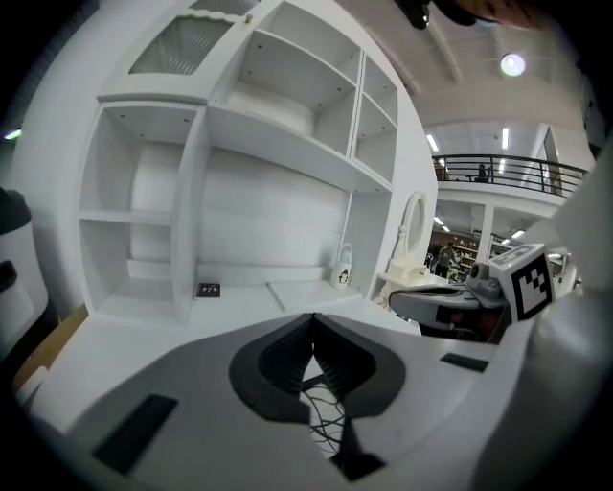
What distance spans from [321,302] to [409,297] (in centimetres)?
42.4

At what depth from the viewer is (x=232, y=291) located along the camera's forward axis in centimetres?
48.9

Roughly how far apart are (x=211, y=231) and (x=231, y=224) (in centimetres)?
7.9

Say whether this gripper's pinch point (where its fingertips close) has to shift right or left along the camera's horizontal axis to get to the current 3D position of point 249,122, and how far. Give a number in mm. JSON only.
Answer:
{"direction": "left", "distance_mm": 146}

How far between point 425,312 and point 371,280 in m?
0.537

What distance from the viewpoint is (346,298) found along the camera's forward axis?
59.4 cm

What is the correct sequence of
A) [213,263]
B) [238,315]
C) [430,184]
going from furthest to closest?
[430,184], [213,263], [238,315]

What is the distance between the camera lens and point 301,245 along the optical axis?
0.686 meters

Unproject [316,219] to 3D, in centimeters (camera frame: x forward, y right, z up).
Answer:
(70.0, 3.9, 12.5)

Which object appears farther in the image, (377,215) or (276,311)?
(377,215)

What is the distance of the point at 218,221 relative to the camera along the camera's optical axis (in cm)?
48.2

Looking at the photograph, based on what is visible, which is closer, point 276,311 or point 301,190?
point 276,311

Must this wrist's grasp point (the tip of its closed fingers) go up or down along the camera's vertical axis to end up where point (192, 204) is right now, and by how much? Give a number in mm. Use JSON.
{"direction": "up", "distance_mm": 161}

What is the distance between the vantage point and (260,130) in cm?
30.0

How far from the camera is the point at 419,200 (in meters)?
1.293

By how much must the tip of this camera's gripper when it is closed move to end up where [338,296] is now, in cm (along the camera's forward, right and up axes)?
(48.3, 12.1, -17.1)

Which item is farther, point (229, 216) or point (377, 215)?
point (377, 215)

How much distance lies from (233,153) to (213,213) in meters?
0.232

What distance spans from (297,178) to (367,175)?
0.967 ft

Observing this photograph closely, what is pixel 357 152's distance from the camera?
0.707m

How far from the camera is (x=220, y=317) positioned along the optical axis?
34.1 cm

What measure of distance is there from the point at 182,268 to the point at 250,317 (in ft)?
0.743

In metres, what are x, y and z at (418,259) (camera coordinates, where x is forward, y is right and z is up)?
(1.567, 1.381, -0.189)

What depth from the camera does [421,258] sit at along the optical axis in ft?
5.533

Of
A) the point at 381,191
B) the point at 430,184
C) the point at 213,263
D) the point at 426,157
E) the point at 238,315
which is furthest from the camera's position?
the point at 430,184

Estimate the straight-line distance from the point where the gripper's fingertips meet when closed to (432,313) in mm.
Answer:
127

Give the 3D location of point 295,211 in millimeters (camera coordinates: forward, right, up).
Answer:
(634, -59, 148)
